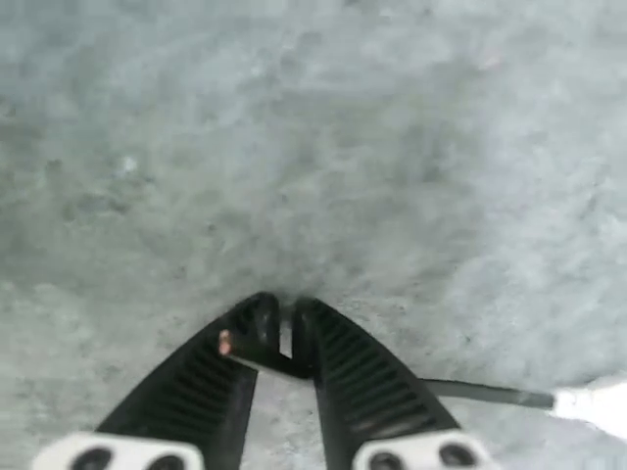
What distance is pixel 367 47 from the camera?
3.94 inches

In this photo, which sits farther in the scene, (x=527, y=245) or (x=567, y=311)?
(x=567, y=311)

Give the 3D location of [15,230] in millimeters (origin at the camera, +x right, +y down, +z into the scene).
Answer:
(-69, 0, 104)

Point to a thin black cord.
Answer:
(480, 393)

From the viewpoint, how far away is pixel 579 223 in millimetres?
146

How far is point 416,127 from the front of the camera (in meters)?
0.114

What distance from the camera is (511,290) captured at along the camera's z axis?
0.156 meters

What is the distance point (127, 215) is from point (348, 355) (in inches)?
2.47

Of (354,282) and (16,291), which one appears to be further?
(354,282)

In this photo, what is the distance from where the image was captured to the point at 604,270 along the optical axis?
161mm

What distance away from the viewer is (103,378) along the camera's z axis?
0.439 ft

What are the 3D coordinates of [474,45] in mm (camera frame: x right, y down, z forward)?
(39, -44, 105)

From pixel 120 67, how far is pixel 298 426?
137mm

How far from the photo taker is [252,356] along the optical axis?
0.326ft

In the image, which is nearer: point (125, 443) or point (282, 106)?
point (125, 443)

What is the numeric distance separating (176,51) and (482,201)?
0.303 ft

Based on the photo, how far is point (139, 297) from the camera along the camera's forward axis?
0.400ft

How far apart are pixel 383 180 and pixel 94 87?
7.2cm
